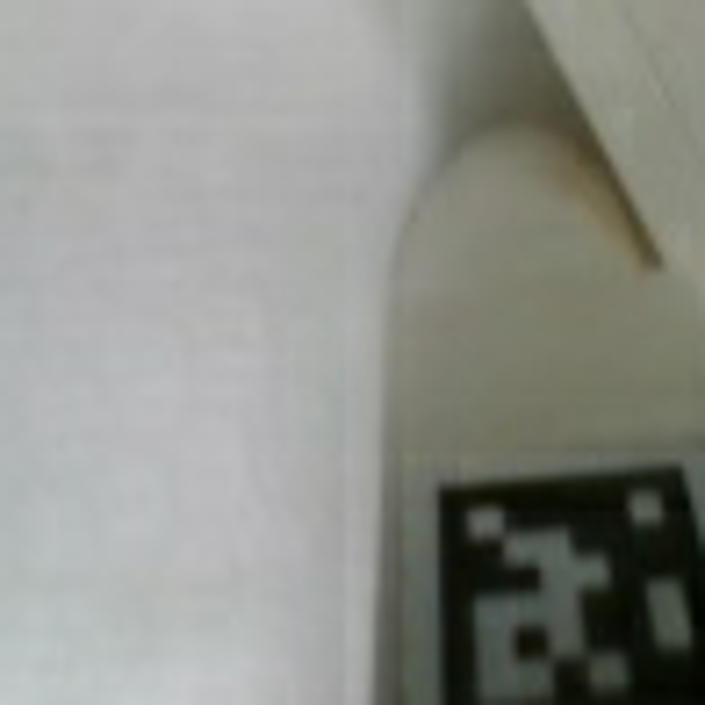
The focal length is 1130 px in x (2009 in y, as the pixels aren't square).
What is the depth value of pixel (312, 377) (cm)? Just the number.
14.1
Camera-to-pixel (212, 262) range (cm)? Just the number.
13.8
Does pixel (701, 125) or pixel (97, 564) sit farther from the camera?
pixel (97, 564)
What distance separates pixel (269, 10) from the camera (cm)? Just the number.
13.2
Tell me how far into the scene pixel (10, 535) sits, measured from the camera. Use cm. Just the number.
14.6
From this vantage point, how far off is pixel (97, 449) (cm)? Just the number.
14.4
